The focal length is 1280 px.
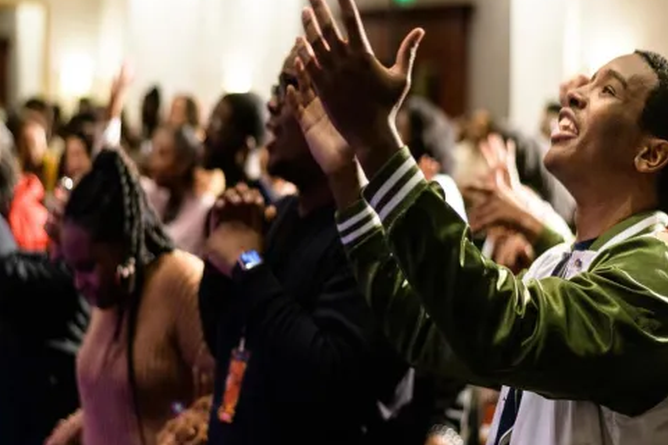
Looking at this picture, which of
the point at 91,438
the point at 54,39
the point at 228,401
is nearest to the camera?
the point at 228,401

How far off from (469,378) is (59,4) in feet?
55.0

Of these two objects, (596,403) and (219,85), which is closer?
(596,403)

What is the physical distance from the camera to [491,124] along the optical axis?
8.46 meters

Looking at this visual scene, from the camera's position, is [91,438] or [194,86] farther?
[194,86]

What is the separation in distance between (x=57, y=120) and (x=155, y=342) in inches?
355

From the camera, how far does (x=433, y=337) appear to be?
1870 millimetres

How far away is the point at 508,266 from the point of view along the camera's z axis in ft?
9.03

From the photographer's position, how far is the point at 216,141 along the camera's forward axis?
15.8ft

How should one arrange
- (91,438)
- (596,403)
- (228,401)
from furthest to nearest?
(91,438) > (228,401) > (596,403)

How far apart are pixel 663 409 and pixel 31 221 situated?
4.76 meters

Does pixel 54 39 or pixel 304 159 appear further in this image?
pixel 54 39

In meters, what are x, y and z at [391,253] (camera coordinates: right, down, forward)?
(0.08, 0.04, 1.77)

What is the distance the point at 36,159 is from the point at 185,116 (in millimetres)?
1262

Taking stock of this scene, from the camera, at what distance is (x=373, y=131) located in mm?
1686

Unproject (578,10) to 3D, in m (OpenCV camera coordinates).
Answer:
(1.90, -1.65, 10.05)

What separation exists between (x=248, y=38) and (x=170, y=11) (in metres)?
1.50

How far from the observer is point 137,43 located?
52.6ft

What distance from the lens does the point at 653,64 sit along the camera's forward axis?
6.41ft

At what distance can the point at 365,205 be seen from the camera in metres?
1.89

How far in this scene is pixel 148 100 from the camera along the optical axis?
440 inches

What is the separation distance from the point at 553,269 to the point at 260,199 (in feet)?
2.72

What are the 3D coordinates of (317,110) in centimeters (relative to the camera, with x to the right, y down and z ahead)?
(-3, -18, 203)
